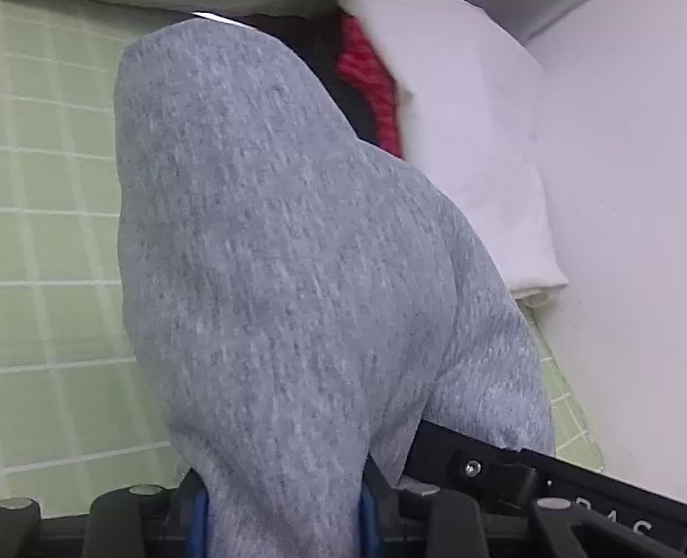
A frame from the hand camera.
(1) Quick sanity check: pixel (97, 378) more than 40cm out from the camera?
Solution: no
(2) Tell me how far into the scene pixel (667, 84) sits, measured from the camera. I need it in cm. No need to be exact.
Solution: 56cm
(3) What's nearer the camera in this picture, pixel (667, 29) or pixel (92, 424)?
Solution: pixel (92, 424)
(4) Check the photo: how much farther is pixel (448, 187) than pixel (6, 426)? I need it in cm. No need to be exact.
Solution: 22cm
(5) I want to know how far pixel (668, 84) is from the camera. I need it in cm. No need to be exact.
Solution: 56cm
